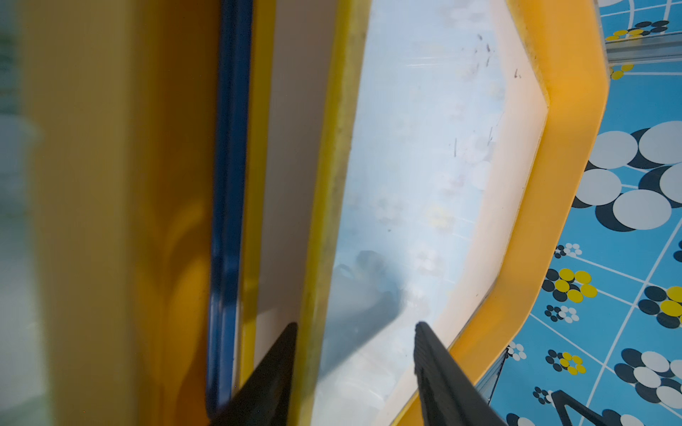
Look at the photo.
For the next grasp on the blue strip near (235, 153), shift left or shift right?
Left

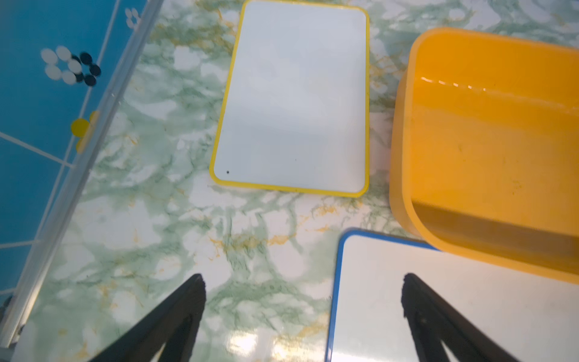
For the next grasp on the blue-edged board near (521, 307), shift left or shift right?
Right

